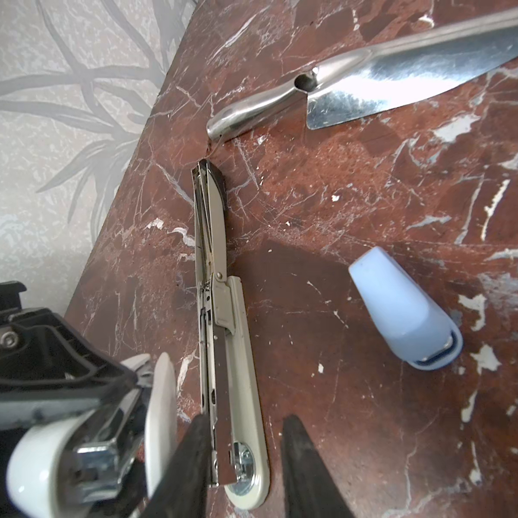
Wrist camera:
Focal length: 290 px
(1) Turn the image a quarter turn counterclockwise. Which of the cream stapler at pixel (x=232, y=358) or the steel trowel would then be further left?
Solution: The steel trowel.
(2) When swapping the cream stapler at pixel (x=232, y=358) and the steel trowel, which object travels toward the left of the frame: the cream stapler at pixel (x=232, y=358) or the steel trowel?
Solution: The steel trowel.
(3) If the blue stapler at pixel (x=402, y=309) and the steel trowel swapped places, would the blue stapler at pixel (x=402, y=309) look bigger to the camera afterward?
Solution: No.
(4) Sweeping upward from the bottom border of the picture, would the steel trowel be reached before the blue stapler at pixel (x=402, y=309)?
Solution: No.
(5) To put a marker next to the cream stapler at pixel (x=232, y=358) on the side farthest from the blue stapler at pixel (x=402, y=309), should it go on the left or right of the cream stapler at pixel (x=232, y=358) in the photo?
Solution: Left.
